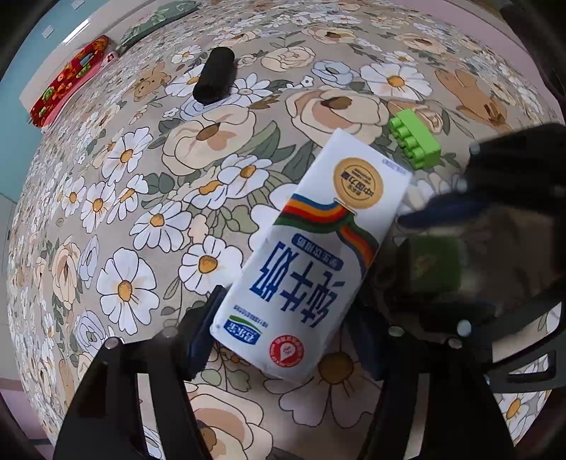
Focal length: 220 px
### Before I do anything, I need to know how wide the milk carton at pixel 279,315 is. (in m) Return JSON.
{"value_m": 0.045}

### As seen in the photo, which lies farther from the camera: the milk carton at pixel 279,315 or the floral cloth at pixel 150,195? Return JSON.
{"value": "floral cloth"}

